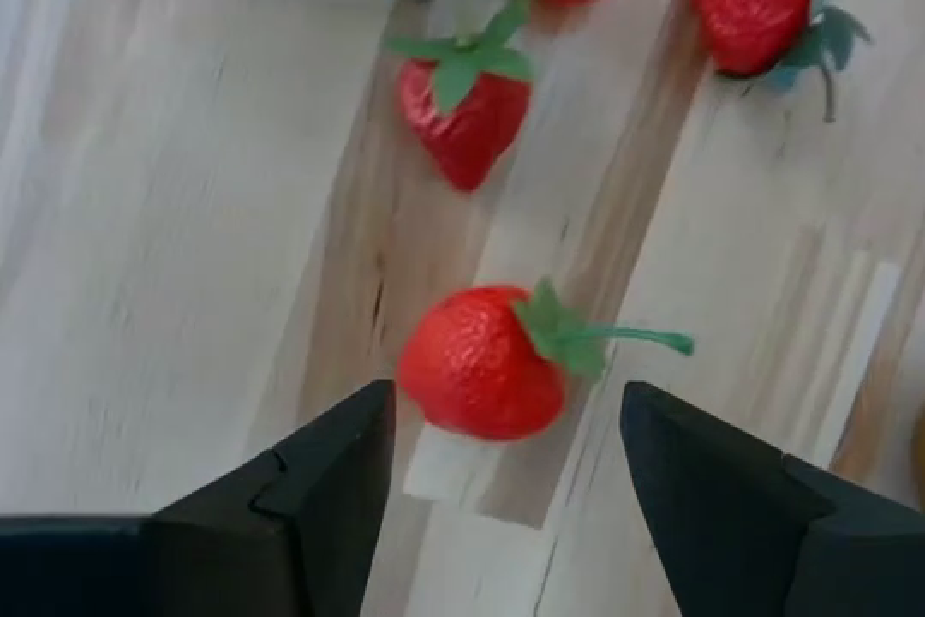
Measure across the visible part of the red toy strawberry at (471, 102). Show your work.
Physical size ≈ 2.9 cm
Opposite edges: (409, 123), (528, 84)
Size in the image = √((528 − 409)² + (123 − 84)²) = 125 px
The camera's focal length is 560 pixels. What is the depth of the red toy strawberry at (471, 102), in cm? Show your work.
Distance from the camera = focal length × physical size / size in the image = 560 × 2.9 / 125 = 13.0 cm
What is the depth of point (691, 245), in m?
0.162
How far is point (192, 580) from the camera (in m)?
0.038
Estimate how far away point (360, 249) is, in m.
0.146
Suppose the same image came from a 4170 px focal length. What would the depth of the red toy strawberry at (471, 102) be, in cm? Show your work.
Distance from the camera = focal length × physical size / size in the image = 4170 × 2.9 / 125 = 96.7 cm
